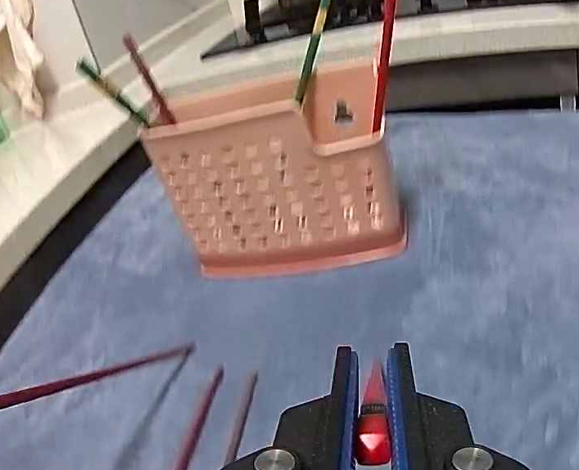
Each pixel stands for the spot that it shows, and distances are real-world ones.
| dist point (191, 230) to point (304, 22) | 63.5 centimetres. |
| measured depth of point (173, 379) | 36.7 centimetres. |
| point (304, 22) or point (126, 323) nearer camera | Point (126, 323). |
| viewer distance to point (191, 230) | 43.1 centimetres. |
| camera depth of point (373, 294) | 37.6 centimetres. |
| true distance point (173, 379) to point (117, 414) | 5.3 centimetres. |
